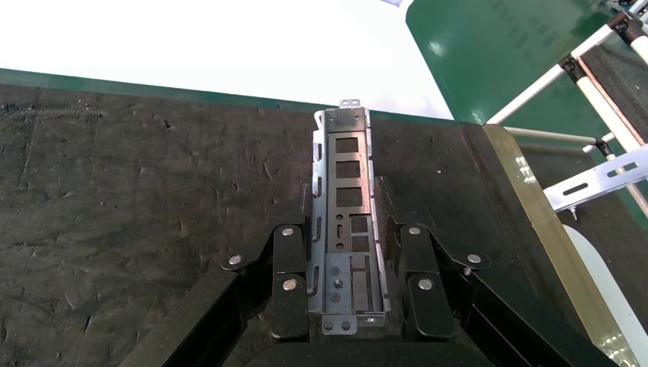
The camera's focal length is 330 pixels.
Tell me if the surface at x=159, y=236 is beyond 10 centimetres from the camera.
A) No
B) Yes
B
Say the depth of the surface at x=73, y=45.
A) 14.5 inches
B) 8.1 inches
B
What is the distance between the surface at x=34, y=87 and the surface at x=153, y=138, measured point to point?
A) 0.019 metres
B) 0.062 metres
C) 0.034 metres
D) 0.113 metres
B
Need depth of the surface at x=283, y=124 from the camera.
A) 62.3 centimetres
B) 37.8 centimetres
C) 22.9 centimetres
C
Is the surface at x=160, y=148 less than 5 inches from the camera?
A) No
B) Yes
A
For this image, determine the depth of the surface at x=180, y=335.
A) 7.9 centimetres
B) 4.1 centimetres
A
